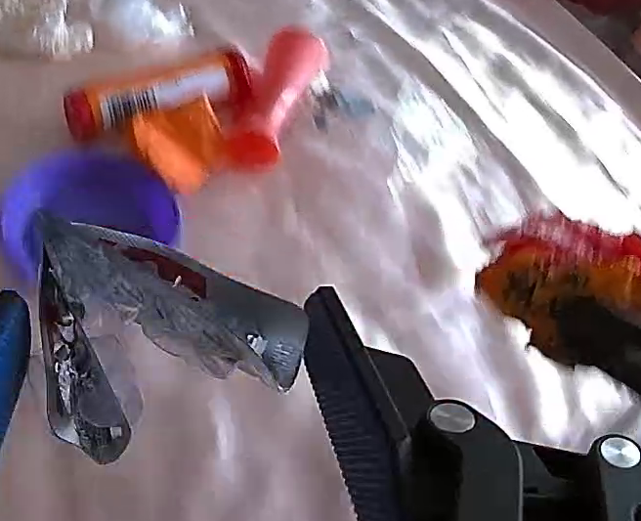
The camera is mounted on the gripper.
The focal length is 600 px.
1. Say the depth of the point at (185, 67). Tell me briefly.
0.290 metres or so.
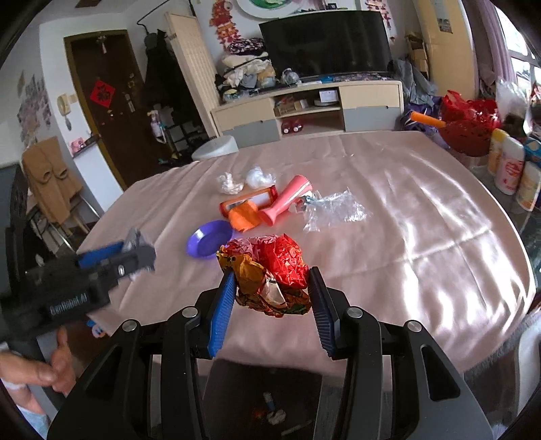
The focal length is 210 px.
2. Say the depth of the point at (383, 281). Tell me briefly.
0.184 metres or so.
